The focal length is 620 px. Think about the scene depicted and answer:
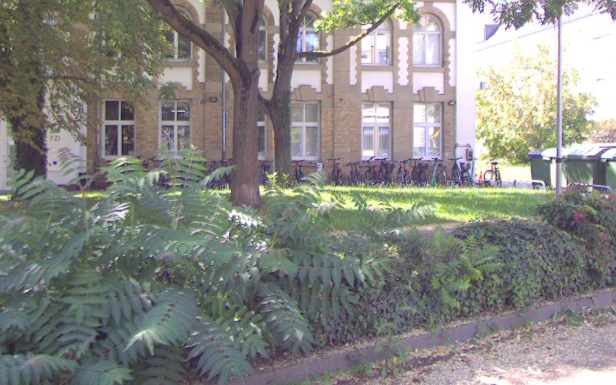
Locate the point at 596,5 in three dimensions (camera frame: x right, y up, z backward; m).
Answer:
(3.86, 2.41, -8.18)

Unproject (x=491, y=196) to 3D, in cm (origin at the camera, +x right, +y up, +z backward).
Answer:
(409, -7, -1394)

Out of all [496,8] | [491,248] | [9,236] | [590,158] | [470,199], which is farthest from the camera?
[590,158]

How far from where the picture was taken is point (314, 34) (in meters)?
24.2

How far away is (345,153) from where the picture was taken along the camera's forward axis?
24156 mm

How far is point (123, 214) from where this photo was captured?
11.0ft

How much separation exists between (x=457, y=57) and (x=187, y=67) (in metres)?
10.7

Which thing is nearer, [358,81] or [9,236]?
[9,236]

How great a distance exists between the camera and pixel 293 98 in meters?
24.5

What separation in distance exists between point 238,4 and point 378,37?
20.5m

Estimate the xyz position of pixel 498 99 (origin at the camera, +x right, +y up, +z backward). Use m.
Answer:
(12.59, 5.96, -40.63)

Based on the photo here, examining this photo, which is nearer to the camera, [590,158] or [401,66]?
[590,158]

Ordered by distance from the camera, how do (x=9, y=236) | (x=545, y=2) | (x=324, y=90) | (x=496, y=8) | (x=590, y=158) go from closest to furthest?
(x=9, y=236) < (x=545, y=2) < (x=496, y=8) < (x=590, y=158) < (x=324, y=90)

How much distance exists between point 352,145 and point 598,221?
18390mm

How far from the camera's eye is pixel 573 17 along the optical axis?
175 ft

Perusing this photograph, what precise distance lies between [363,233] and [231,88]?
664 centimetres

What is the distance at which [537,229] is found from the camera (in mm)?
5589

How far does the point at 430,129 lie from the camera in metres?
25.4

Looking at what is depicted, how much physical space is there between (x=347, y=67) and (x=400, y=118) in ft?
9.41

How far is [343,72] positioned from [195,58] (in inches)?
227

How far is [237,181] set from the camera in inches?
430

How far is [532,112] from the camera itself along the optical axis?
135ft

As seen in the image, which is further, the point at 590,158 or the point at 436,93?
the point at 436,93
